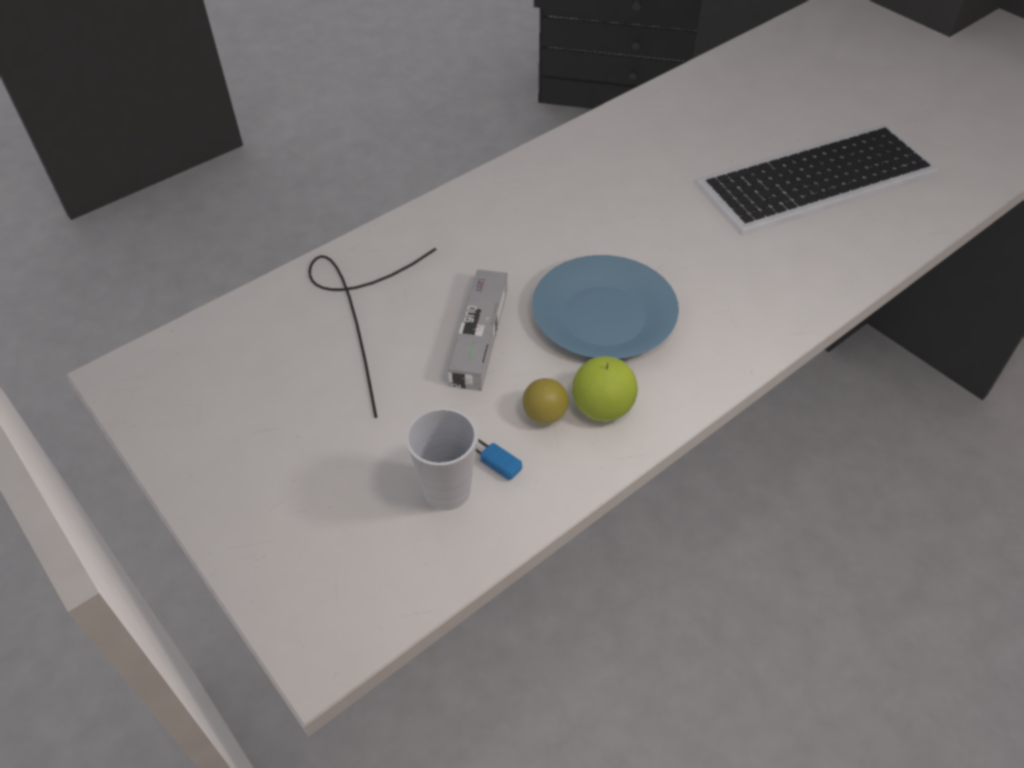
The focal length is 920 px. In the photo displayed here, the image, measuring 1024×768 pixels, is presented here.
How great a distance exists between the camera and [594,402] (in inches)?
42.73

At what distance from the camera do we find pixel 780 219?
135.9 centimetres

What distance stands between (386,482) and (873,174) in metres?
0.90

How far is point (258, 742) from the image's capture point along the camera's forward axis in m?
1.75

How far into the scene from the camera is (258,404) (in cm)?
115.4

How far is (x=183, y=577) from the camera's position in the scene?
197.8 centimetres

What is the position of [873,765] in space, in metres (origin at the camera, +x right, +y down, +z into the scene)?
(0.676, 0.714, 1.716)

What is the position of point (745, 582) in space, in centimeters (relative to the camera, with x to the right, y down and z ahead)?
(49.9, 42.4, 196.1)

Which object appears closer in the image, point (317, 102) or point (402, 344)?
point (402, 344)

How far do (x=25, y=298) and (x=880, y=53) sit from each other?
2221 millimetres

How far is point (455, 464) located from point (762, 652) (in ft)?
3.78

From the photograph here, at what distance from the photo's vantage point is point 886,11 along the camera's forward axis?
5.804 ft

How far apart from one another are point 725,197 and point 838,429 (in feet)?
3.40

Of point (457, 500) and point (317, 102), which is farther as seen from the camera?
point (317, 102)

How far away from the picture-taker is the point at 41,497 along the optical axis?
61.2 cm

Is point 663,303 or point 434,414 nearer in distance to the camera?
point 434,414

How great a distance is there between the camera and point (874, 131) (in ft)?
4.88

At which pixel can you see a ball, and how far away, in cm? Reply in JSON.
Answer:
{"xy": [545, 401], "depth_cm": 108.9}
